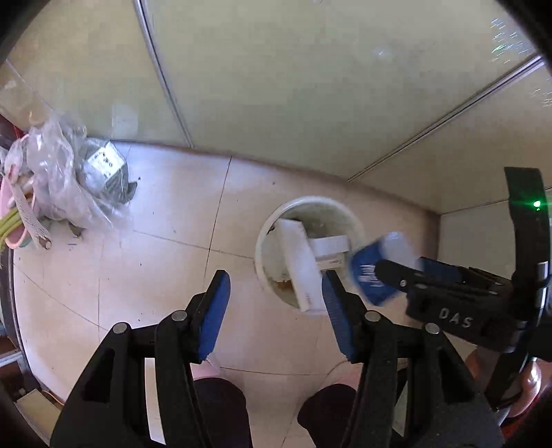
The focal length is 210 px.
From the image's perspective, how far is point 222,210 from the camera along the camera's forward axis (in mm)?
439

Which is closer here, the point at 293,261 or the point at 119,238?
the point at 293,261

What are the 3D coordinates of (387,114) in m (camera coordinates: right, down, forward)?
(0.138, -0.135, 0.214)

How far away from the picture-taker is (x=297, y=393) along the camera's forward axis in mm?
421

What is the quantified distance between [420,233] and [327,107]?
1.480 feet

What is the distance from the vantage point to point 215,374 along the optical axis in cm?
39.8

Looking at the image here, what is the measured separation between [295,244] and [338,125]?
0.18 metres

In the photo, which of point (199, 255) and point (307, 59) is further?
point (199, 255)

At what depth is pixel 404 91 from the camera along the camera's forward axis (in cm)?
16.5

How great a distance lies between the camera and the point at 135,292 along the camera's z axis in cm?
38.9

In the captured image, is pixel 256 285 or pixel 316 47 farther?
pixel 256 285

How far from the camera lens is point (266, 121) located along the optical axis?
29.2 cm

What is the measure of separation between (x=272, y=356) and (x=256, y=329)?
8.3 cm

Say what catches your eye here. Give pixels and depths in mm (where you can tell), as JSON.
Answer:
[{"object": "white round bin", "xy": [265, 237]}, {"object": "tiled floor", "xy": [155, 261], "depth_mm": 405}, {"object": "grey labelled parcel", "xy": [105, 169], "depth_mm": 329}]

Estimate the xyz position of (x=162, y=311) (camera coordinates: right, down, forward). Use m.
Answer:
(-0.257, 0.199, 0.397)

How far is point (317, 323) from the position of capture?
452 mm

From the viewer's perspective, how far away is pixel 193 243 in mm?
423

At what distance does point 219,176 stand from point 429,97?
412mm
